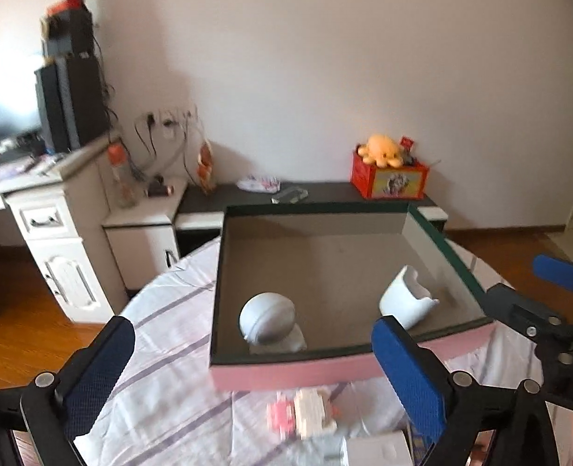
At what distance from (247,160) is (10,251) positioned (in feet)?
5.88

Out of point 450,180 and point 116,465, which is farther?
point 450,180

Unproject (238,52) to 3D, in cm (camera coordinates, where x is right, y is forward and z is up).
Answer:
(-17.9, 102.0, 75.4)

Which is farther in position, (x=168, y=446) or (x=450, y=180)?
(x=450, y=180)

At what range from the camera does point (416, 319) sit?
0.25 m

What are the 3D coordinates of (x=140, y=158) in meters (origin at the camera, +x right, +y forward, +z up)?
(-0.667, 1.176, 0.347)

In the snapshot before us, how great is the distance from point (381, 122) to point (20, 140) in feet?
5.90

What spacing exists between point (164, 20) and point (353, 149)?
1.05m

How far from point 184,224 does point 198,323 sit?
810 millimetres

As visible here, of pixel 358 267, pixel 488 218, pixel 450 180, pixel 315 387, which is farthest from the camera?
pixel 488 218

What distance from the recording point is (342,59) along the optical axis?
1092 mm

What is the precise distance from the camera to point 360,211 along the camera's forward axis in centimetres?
40.6

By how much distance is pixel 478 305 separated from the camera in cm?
25.2

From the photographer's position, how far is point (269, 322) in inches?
8.35

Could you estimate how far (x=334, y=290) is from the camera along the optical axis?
327 mm

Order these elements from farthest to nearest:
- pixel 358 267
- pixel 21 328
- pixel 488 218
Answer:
pixel 488 218 → pixel 21 328 → pixel 358 267

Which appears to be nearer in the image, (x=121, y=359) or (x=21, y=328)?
(x=121, y=359)

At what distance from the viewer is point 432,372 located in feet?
0.23

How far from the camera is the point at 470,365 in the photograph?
23.4 cm

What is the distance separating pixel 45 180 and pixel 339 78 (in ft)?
4.00

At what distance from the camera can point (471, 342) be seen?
0.770 ft

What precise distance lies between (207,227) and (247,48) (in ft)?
2.51

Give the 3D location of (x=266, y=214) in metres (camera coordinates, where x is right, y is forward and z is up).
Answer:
(-0.027, 0.388, 0.025)
